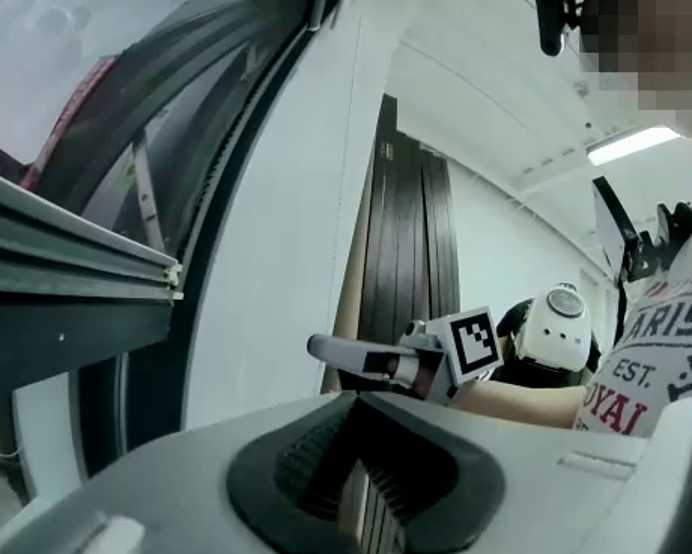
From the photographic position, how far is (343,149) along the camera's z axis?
1.587 ft

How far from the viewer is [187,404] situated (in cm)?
32.8

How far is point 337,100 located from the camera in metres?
0.496

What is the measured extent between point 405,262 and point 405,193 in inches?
9.28

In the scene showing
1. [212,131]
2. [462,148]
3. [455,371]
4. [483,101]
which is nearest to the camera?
[455,371]

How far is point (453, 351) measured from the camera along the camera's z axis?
0.619 feet

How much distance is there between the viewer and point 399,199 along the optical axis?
704mm

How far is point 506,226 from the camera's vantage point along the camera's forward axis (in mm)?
2212

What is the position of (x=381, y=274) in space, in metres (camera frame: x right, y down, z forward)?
(0.083, -0.006, 0.532)

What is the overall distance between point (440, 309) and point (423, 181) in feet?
1.468

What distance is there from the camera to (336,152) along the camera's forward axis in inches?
18.80

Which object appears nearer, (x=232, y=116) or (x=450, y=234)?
(x=232, y=116)

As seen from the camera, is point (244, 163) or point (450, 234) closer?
point (244, 163)

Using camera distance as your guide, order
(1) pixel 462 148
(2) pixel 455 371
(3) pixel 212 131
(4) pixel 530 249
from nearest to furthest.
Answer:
1. (2) pixel 455 371
2. (3) pixel 212 131
3. (1) pixel 462 148
4. (4) pixel 530 249

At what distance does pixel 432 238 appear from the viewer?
725 mm

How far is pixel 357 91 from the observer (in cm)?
51.9

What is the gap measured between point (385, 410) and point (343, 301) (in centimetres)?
42.2

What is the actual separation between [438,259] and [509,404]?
1.913ft

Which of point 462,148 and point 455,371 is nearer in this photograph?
point 455,371

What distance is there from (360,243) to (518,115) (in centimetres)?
210.1

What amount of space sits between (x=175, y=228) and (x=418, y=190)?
708 mm

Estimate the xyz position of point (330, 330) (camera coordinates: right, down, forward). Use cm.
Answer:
(-3.1, 10.3, 43.0)

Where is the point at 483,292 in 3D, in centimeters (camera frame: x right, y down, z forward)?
(132.0, 14.5, 197.8)
